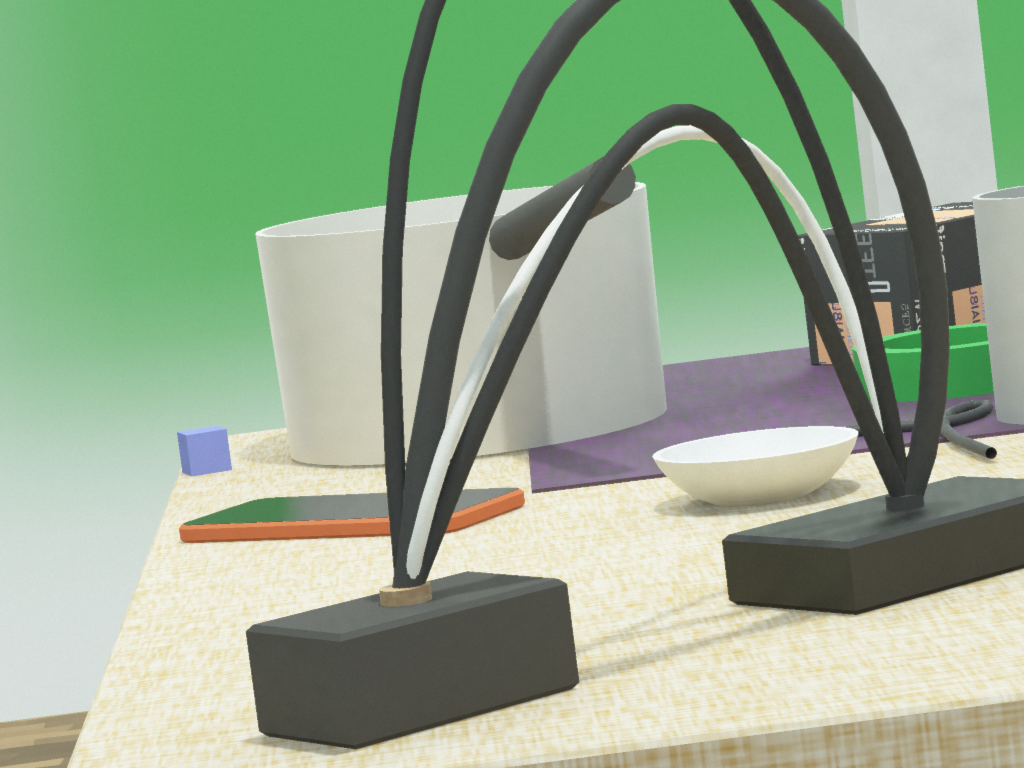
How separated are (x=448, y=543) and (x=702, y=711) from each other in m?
0.42

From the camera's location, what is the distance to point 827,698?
3.894 feet

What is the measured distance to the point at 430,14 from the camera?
49.65 inches

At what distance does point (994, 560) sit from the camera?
1.36 m

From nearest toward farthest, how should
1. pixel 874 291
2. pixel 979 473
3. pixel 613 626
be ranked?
pixel 613 626
pixel 979 473
pixel 874 291

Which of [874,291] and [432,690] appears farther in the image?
[874,291]

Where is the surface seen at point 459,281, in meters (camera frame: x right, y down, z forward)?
(-0.017, -0.033, 1.240)

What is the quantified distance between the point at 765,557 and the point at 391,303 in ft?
0.62

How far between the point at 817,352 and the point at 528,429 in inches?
9.95

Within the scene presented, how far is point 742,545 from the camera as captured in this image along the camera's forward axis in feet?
4.46

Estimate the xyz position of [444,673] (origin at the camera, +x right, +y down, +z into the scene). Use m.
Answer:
(-0.022, 0.092, 1.218)

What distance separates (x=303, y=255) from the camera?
1878 millimetres

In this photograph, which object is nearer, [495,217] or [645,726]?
[645,726]

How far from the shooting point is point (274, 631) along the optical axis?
4.009 ft

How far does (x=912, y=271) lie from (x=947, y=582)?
2.204ft

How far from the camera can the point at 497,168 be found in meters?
1.25

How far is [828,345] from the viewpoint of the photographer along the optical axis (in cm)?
134.8

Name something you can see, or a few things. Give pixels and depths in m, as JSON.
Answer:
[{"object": "phone", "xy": [334, 516], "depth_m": 1.666}, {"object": "pot", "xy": [561, 363], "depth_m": 1.865}]
